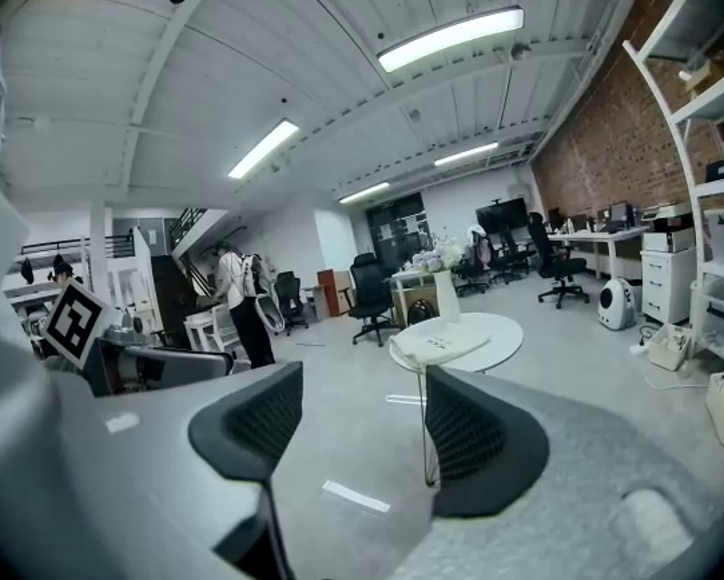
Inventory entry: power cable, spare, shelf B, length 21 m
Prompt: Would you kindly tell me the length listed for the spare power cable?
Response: The spare power cable is listed as 21 m long.

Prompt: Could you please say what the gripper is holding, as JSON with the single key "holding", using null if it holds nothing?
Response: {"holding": null}

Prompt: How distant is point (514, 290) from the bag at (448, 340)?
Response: 3.12 m.

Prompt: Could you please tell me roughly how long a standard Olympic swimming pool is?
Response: A standard Olympic swimming pool is 50 metres long.

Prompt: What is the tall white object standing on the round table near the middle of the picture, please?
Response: It is a white vase with pale flowers in it.

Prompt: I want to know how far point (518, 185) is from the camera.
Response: 3.67 m.

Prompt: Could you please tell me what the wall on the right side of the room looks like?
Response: It has a reddish-brown brick pattern.

